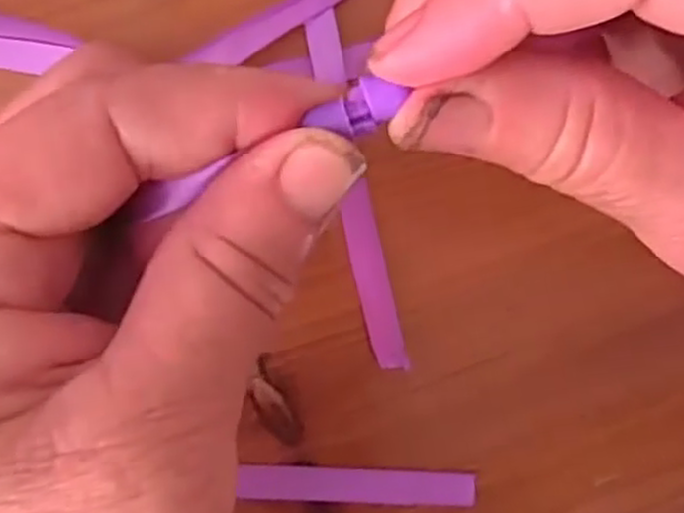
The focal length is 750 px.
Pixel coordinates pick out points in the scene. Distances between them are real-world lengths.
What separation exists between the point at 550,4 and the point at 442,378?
151mm

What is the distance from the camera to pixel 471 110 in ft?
0.391

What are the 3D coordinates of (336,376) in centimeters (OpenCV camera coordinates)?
(-0.3, 3.4, 22.8)

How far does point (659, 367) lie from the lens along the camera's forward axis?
252mm

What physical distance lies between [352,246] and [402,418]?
55mm

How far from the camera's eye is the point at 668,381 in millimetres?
253

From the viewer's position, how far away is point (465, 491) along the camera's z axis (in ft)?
0.792

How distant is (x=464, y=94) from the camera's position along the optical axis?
11.7cm

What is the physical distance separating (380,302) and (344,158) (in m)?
0.111

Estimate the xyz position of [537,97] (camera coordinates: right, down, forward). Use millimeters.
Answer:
(31, -26, 120)

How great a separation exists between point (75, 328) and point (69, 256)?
1.2 cm

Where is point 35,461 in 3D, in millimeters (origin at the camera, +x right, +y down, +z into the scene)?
(-43, 28, 105)

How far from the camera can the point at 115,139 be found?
0.368ft

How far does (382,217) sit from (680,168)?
110 mm

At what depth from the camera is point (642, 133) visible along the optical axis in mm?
123

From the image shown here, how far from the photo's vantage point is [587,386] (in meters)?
0.248

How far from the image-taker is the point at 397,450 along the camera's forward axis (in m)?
0.238
